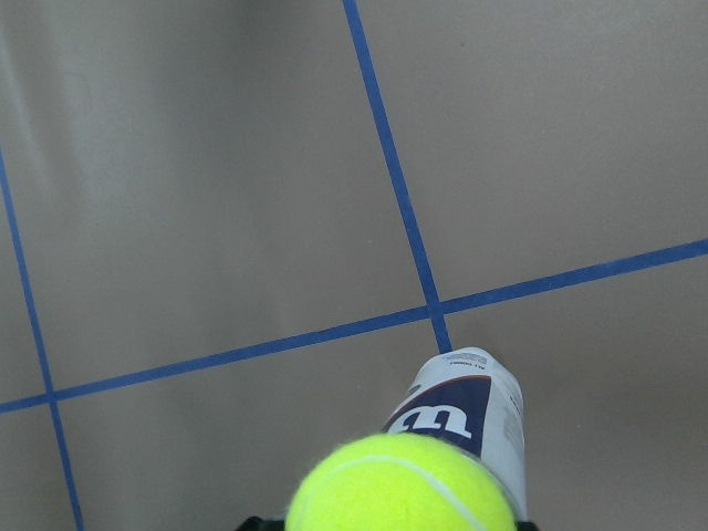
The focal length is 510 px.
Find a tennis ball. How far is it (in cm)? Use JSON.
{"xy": [399, 481], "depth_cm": 13.4}
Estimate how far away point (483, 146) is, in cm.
37.6
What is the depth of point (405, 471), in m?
0.137
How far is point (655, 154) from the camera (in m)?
0.341
